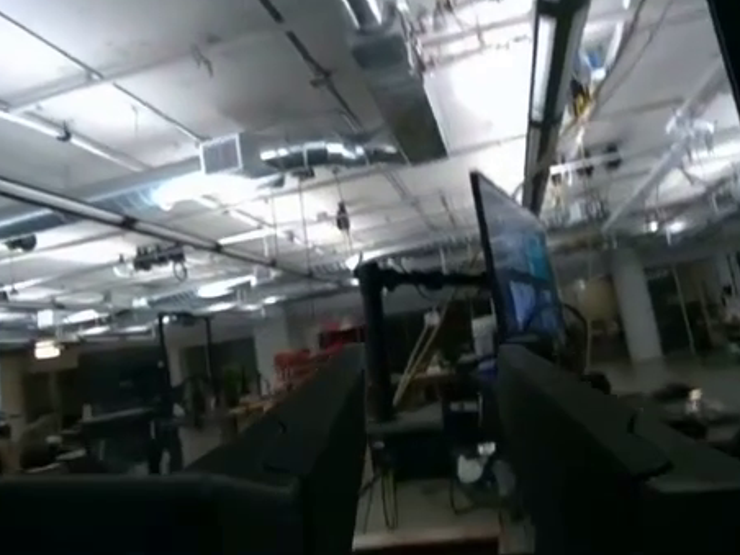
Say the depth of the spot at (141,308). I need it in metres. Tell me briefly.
From the viewpoint of this photo, the spot at (141,308) is 4.899m away.
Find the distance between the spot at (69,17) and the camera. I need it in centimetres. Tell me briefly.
In this image, the depth of the spot at (69,17) is roughly 251.6cm.
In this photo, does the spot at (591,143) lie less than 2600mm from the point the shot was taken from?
No.
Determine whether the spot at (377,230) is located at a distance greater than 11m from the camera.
No.
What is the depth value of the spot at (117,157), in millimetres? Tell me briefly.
The spot at (117,157) appears at a camera distance of 3677mm.
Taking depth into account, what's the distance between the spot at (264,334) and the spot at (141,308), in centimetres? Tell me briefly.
Straight-line distance, the spot at (264,334) to the spot at (141,308): 123.1cm.
